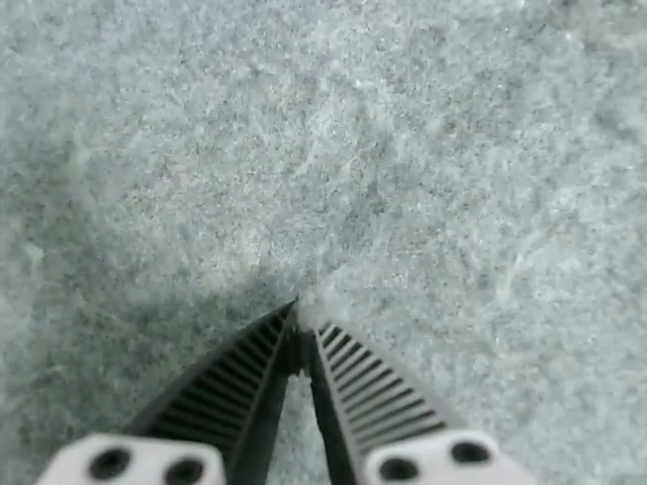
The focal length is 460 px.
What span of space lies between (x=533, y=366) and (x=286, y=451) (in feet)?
0.245

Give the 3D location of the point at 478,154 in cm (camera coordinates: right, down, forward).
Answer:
(4.6, -2.6, 13.5)

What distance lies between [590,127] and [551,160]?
1.4 centimetres

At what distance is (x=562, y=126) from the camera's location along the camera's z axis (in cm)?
13.3

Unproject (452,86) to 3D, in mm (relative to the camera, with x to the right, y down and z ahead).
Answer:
(39, -47, 138)

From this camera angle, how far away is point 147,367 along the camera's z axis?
5.57 inches

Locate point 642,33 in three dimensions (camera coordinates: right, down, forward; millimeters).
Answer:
(93, -61, 132)

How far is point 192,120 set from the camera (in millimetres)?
148

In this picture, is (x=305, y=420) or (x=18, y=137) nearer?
(x=305, y=420)

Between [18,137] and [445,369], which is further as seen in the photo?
[18,137]

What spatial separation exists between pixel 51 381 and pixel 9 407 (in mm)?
17

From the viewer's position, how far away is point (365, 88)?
0.465 ft

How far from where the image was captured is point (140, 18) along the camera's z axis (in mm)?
154

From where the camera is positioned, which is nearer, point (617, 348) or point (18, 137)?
point (617, 348)

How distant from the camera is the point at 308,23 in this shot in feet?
0.480

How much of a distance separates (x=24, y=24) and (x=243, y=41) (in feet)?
0.266

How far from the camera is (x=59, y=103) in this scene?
155mm

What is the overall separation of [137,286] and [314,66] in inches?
3.52

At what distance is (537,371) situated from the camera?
0.127 meters

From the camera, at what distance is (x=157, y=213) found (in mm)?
146

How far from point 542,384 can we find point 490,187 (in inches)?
2.25
